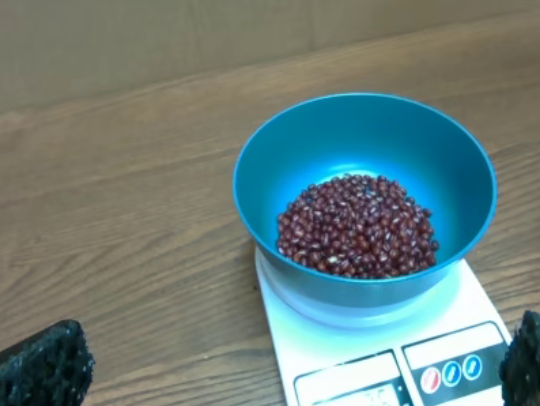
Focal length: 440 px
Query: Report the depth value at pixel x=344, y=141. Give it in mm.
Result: Pixel x=344, y=141 sits about 358 mm away.
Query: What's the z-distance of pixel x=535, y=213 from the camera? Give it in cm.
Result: I'd estimate 37.1 cm.
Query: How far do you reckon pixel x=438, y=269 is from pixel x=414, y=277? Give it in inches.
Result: Best guess: 0.6 in.
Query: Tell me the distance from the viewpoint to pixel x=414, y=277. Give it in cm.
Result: About 22.8 cm from the camera.
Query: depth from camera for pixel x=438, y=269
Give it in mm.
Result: That's 229 mm.
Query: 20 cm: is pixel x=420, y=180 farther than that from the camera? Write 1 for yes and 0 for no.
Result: 1
